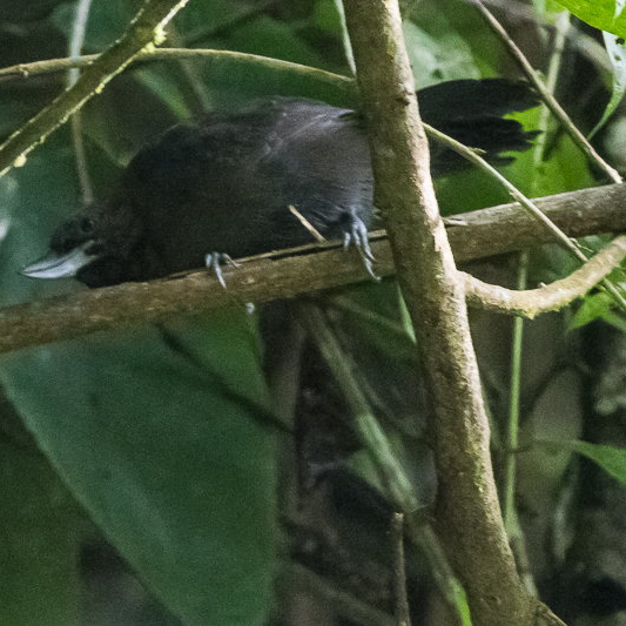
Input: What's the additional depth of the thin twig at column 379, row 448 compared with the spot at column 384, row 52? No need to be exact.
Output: Estimated 11cm.
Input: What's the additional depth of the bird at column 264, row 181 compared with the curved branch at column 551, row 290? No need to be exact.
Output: Estimated 8cm.
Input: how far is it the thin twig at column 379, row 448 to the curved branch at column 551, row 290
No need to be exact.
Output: Looks like 11cm.
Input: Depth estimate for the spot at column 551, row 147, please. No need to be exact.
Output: Close to 34cm.
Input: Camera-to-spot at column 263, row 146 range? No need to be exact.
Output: I'd estimate 33cm.
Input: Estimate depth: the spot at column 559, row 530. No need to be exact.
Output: The spot at column 559, row 530 sits about 35cm away.
